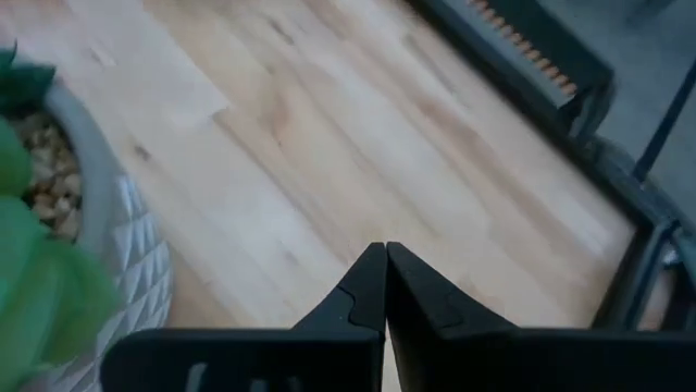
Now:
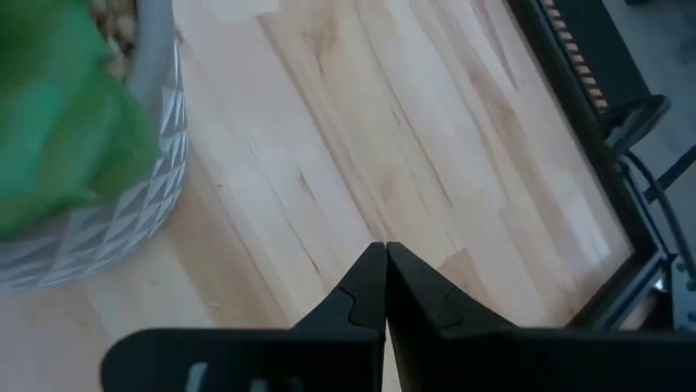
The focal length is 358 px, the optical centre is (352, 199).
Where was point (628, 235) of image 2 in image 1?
[625, 216]
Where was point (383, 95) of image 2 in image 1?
[345, 151]
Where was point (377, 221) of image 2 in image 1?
hidden
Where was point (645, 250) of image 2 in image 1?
[646, 226]
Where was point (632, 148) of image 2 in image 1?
[598, 132]
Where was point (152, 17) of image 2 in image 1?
[94, 171]
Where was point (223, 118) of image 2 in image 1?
[200, 216]
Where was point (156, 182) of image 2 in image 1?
[136, 305]
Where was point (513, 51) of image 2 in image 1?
[458, 76]
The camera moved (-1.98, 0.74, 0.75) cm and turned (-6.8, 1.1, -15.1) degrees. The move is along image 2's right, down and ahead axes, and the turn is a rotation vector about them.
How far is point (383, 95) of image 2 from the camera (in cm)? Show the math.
Same point in image 1: (345, 151)
Lens distortion: small
With the camera's turn undone = (345, 151) rotated by (6.8, -1.1, 15.1) degrees = (357, 106)
Disparity in x = 357 - 383 = -26 px
Pixels from centre = 357 - 352 = 5 px
Depth = (focal length · move right - pixels from centre · move ahead) / disparity = (358 · (-1.98) - 5 · 0.75) / (-26) = (-708.84 - 3.75) / (-26) = -712.59 / (-26) = 27.4 cm
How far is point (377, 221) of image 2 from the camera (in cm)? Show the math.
Same point in image 1: hidden, so can't triangulate
Estimated depth ≈ 24.9 cm
